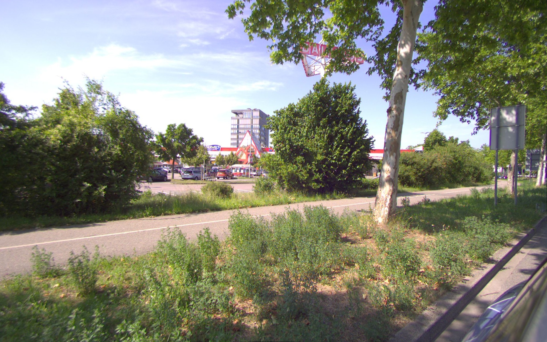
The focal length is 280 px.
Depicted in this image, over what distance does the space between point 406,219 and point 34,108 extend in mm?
11095

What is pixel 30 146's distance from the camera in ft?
24.8

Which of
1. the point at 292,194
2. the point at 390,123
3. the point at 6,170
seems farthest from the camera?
the point at 292,194

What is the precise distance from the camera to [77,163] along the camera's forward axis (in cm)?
823

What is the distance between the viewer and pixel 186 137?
3565cm

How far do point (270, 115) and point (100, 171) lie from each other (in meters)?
11.5

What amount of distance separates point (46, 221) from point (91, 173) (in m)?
1.70

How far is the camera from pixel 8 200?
7574 mm

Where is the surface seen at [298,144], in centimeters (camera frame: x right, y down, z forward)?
(153, -120, 1502)

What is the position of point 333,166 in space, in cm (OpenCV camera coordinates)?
(355, -9, 1571)

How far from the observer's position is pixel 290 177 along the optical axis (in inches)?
563

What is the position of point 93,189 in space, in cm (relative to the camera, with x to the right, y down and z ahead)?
(-507, 60, 815)

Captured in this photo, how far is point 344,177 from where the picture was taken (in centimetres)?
1556

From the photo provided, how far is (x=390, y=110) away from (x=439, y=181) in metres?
29.3

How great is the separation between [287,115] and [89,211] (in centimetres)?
1173

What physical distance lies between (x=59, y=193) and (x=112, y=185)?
1.28 meters

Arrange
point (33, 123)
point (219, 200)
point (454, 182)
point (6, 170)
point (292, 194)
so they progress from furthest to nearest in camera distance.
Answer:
point (454, 182)
point (292, 194)
point (219, 200)
point (33, 123)
point (6, 170)

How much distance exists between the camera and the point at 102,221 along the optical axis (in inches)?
305

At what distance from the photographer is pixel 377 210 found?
6627 millimetres

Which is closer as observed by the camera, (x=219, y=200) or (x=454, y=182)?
(x=219, y=200)

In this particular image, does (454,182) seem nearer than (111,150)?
No

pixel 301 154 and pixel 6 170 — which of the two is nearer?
pixel 6 170

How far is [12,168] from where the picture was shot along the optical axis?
768 centimetres
